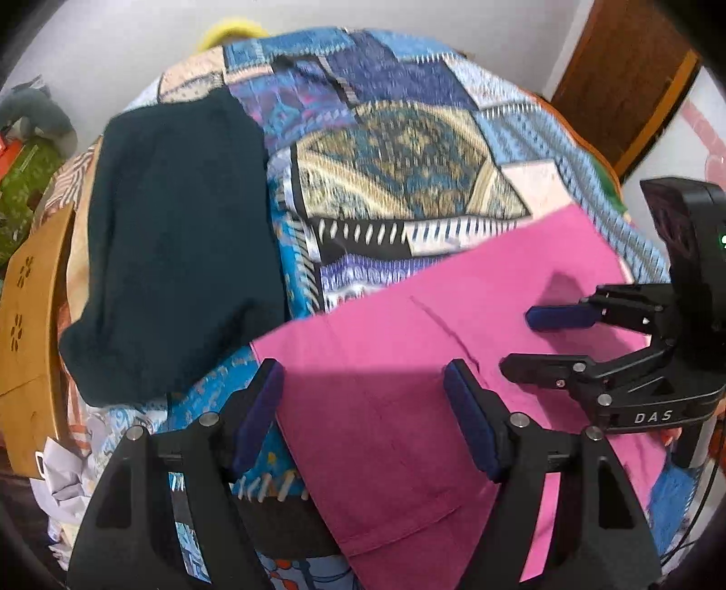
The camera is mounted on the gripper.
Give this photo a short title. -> Handling Clothes on a Patchwork Spread
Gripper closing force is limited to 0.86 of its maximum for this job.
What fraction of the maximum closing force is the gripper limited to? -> The gripper is limited to 0.86 of its maximum closing force.
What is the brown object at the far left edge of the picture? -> A wooden panel with dark cut-out marks
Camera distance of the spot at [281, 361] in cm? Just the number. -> 12.4
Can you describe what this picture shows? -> Black gripper arms reach over a pink garment lying on a patchwork-covered surface, with a dark piece of clothing beside it.
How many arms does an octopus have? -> Eight
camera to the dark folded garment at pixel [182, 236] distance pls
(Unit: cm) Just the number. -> 17.8
